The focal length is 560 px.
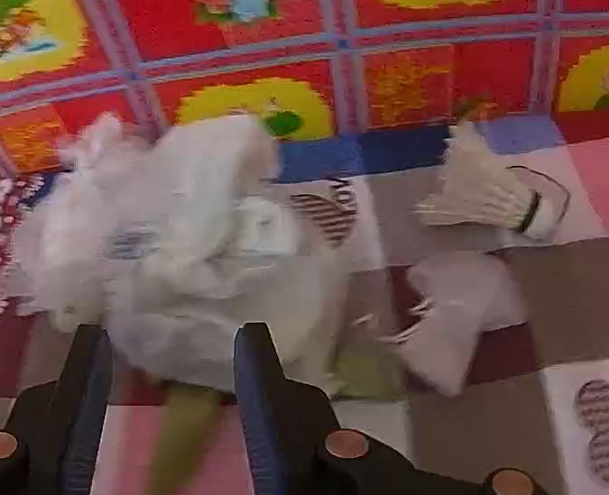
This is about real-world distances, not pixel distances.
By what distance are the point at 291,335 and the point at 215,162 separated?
0.09m

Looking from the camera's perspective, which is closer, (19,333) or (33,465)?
(33,465)

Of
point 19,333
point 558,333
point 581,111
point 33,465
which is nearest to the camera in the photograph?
point 33,465

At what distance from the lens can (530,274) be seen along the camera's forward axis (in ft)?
1.01

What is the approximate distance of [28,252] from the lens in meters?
0.36

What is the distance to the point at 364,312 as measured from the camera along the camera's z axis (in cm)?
30.9

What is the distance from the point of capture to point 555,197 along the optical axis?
33.8 centimetres

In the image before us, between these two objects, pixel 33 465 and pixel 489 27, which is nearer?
pixel 33 465

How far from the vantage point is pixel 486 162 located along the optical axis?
0.30 m

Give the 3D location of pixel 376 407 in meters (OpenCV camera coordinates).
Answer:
(0.039, 0.081, 0.273)

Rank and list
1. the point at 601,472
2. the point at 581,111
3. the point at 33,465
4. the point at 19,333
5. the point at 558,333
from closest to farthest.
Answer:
1. the point at 33,465
2. the point at 601,472
3. the point at 558,333
4. the point at 19,333
5. the point at 581,111

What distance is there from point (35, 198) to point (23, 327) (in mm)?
124

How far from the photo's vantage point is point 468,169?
0.30 m

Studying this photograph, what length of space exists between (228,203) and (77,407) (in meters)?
0.17

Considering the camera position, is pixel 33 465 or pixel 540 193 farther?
pixel 540 193

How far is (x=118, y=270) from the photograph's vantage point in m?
0.27

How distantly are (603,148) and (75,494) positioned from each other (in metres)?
0.39

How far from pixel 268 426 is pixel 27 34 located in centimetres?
34.4

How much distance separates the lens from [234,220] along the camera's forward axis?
0.850ft

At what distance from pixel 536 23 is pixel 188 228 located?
271 millimetres

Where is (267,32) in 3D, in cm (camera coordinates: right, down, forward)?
(-2.0, -13.8, 34.2)

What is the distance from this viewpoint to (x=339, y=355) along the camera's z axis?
0.29 meters

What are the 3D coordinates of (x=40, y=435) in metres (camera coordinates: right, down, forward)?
(-0.041, 0.032, 0.080)
